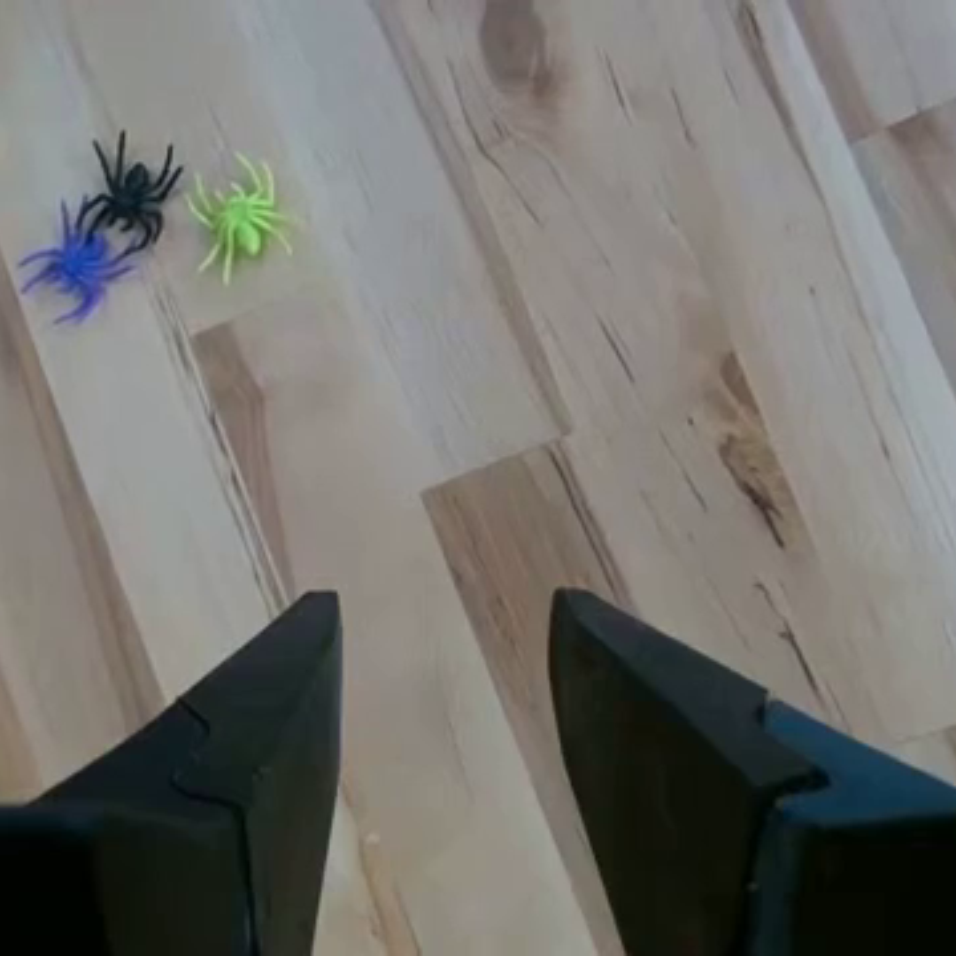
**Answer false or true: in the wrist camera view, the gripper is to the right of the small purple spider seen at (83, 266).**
True

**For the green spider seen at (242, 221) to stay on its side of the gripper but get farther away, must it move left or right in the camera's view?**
Left

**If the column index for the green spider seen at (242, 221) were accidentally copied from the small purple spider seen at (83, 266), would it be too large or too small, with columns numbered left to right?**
Too small

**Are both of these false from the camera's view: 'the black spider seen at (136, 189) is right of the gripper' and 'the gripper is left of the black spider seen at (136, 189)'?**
Yes

